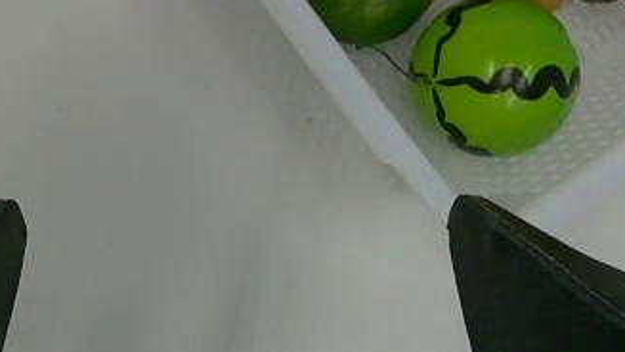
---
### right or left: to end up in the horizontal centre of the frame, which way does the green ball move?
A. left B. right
A

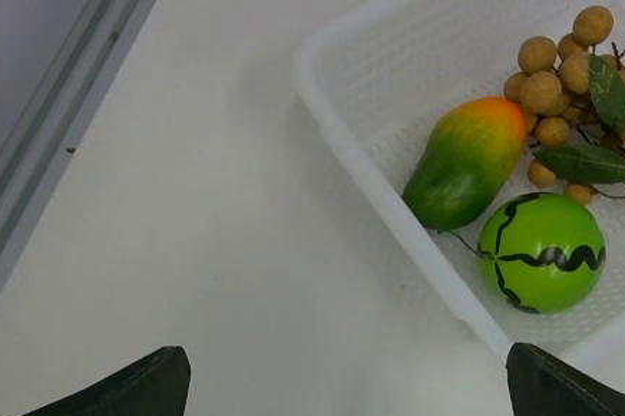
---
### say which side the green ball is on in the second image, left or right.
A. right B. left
A

